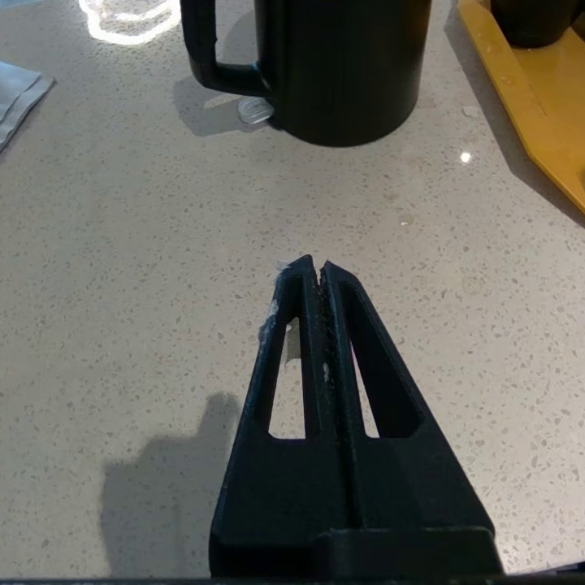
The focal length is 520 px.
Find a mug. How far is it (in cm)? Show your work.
Location: (335, 71)
Edge pixels: (192, 73), (420, 73)
Apparent span = 420 - 192 = 228 px
Real span ≈ 17.3 cm
Depth = focal length × real span / apparent span = 520 × 17.3 / 228 = 39.5 cm
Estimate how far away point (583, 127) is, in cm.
43.7
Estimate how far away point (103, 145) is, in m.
0.463
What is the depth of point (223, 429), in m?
0.354
